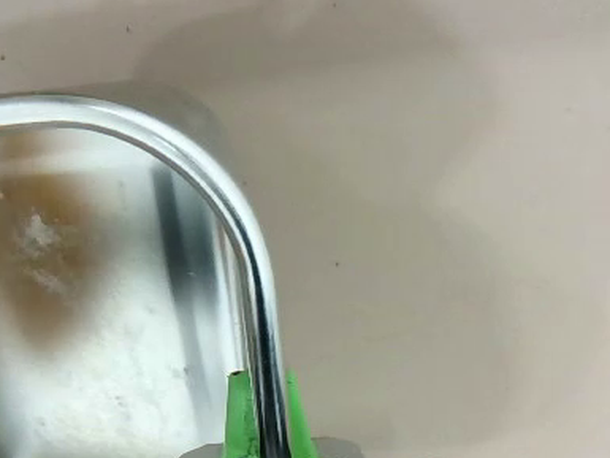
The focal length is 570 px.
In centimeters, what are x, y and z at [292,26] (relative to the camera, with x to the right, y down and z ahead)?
(-0.4, -6.5, 17.6)

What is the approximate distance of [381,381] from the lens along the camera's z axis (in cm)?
22.9

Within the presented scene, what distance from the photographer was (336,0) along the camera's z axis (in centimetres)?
17.3

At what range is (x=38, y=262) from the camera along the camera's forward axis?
0.659 feet

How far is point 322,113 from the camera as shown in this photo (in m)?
0.19

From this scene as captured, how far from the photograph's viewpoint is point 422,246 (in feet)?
0.68

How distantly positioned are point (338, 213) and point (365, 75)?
0.159 feet

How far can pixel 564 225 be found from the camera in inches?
8.13

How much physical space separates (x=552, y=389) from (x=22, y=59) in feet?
0.83

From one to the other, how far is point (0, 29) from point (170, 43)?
60 millimetres

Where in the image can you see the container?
[97,110]

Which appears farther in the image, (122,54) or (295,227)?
(295,227)

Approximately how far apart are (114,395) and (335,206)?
4.82 inches

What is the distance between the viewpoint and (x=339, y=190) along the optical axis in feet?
0.65

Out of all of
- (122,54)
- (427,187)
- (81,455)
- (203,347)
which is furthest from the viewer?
(81,455)

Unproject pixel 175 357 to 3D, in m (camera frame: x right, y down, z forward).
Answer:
(-0.052, 0.051, 0.221)

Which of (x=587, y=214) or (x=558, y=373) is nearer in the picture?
(x=587, y=214)

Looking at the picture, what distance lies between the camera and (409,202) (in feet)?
0.66
